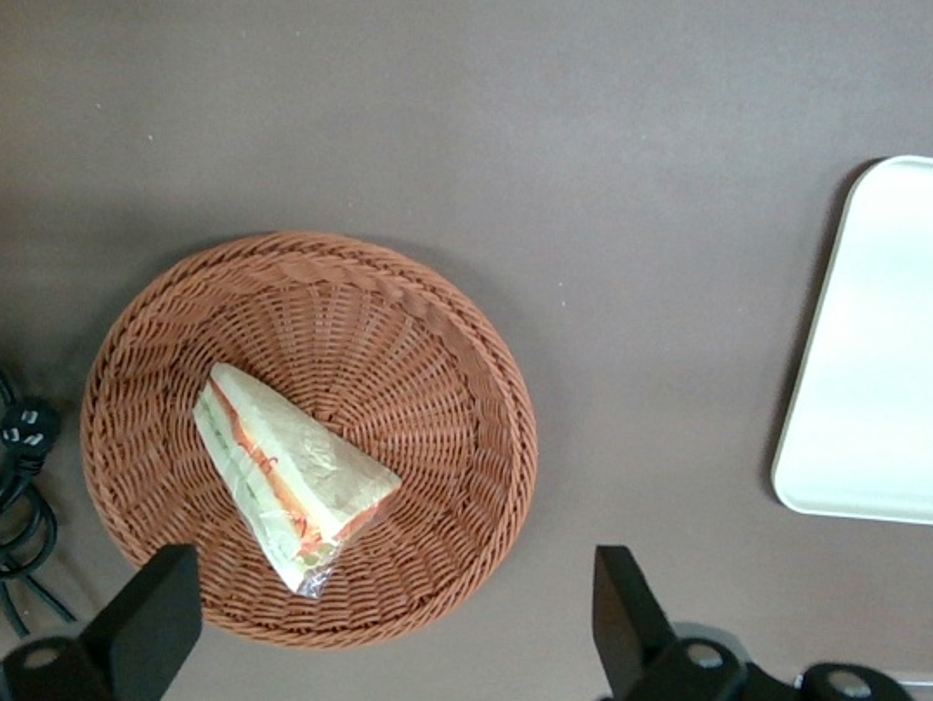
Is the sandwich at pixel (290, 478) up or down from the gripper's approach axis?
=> down
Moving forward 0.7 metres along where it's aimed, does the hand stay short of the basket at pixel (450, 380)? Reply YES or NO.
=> NO
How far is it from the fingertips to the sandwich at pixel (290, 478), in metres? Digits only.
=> 0.245
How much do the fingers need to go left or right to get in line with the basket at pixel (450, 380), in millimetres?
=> right by 12
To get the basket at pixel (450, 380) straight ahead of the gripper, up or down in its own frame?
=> down
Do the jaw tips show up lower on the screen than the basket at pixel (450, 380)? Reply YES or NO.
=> YES
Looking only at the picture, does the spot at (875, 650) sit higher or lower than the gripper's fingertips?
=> lower
